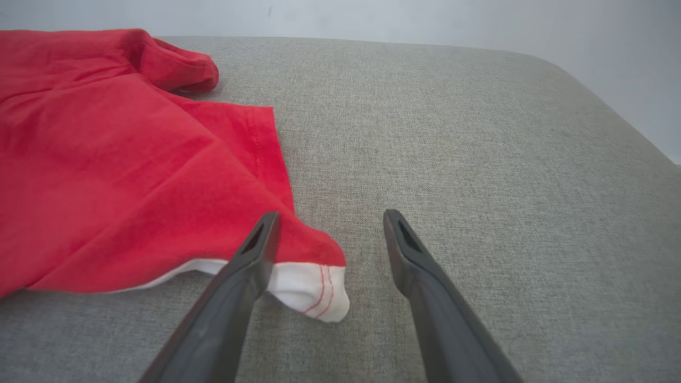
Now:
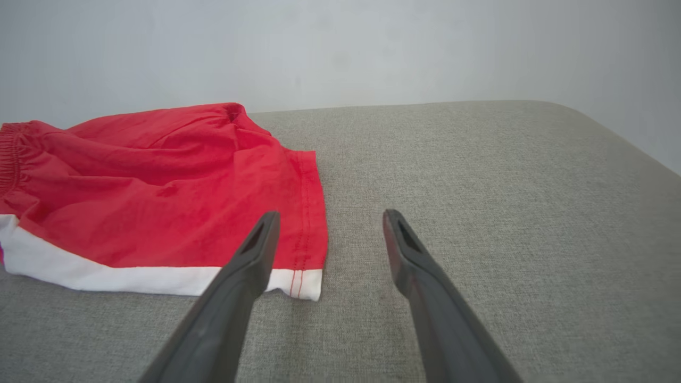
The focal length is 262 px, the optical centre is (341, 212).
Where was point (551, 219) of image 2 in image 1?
[503, 159]
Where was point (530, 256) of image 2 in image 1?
[470, 192]
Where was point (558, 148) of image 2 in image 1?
[530, 94]
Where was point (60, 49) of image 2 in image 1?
out of view
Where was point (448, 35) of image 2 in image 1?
out of view
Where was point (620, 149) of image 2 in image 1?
[594, 103]
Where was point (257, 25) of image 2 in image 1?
out of view
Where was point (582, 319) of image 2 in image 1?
[510, 258]
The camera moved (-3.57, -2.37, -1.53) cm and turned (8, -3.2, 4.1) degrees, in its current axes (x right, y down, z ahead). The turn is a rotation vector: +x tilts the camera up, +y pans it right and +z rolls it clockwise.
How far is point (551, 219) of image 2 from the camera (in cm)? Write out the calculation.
In image 1: (503, 159)
Lens distortion: small
With the camera's turn undone = (503, 159) rotated by (-8, 3.2, -4.1) degrees = (517, 183)
Disparity in y = 183 − 219 = -36 px
Pixels from centre = 183 − 212 = -29 px
Depth = (focal length × move down − pixels from centre × move ahead) ÷ disparity = (262 × (-2.37) − (-29) × (-1.53)) ÷ (-36) = (-620.94 − 44.37) ÷ (-36) = -665.31 ÷ (-36) = 18.5 cm
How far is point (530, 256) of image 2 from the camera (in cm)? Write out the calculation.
In image 1: (470, 192)
Lens distortion: small
With the camera's turn undone = (470, 192) rotated by (-8, 3.2, -4.1) degrees = (488, 219)
Disparity in x = 488 − 530 = -42 px
Pixels from centre = 488 − 341 = 147 px
Depth = (focal length × move right − pixels from centre × move ahead) ÷ disparity = (262 × (-3.57) − 147 × (-1.53)) ÷ (-42) = (-935.34 − (-224.91)) ÷ (-42) = -710.43 ÷ (-42) = 16.9 cm
